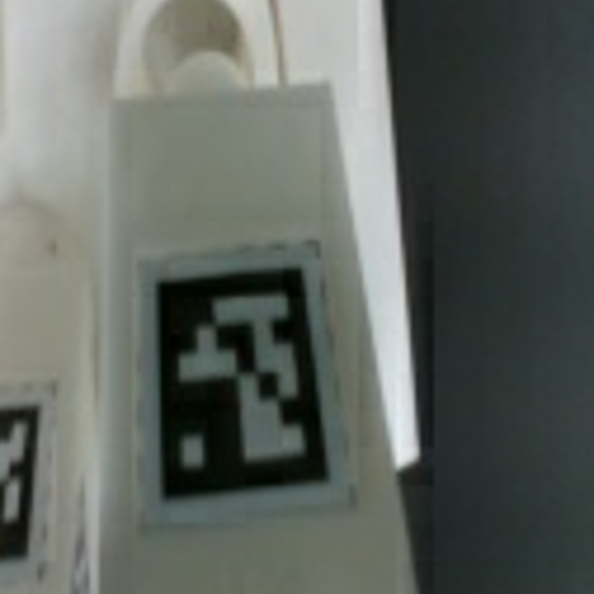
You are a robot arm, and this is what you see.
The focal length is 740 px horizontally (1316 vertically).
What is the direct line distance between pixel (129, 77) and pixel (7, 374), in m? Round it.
0.04 m

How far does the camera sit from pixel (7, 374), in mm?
145 mm

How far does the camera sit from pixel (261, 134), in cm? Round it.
11 cm

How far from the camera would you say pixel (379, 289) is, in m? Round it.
0.17 m

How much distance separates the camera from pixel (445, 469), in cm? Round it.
23 cm

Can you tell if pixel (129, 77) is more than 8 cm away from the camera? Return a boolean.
True

